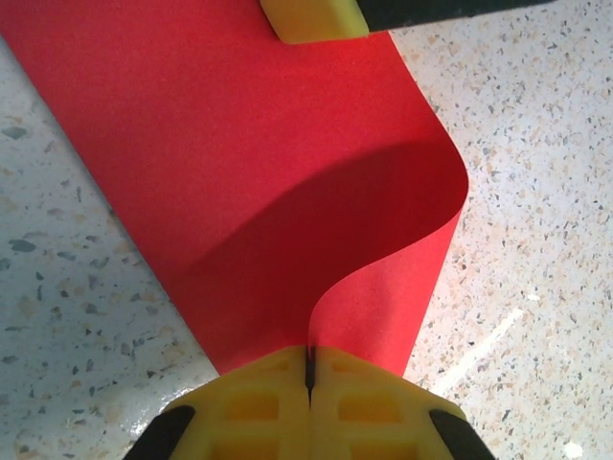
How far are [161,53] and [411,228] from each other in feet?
0.30

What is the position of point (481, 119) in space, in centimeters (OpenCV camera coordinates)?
(6.5, -4.1, 13.9)

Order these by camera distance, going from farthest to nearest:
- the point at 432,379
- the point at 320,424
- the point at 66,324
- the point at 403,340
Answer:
the point at 432,379, the point at 403,340, the point at 66,324, the point at 320,424

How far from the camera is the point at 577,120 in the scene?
0.16 metres

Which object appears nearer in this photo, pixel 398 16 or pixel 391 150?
pixel 398 16

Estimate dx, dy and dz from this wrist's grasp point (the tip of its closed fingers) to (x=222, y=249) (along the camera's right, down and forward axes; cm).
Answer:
(-2.5, -2.9, 1.2)

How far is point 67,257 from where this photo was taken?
92mm

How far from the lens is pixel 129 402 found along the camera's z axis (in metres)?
0.10

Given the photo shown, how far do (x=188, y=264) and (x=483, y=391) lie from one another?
0.426 feet

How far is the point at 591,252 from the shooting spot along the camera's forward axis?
17.1 centimetres

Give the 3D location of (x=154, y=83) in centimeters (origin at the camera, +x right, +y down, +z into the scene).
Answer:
(-3.8, -3.7, 9.4)

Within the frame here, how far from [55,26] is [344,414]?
105 mm

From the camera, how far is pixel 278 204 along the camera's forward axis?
0.11 m

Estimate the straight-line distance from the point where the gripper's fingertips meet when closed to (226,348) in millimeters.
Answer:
29

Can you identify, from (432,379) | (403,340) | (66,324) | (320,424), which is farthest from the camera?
(432,379)

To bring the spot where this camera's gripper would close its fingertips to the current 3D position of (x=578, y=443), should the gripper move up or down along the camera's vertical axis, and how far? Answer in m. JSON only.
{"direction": "down", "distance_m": 0.070}

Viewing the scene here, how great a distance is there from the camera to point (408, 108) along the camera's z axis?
0.12 metres

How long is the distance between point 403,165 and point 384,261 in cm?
3.4

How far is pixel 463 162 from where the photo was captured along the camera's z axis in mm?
132

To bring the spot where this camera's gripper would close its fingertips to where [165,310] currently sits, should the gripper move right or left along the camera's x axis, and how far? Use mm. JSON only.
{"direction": "left", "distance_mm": 40}

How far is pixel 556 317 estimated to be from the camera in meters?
0.17

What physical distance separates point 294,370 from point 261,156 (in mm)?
59

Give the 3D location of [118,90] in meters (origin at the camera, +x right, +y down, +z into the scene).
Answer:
(-0.046, -0.034, 0.091)

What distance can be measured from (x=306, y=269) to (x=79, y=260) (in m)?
0.06

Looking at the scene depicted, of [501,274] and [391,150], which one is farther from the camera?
[501,274]

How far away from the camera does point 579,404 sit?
0.18 m

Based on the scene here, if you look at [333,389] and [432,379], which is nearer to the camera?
[333,389]
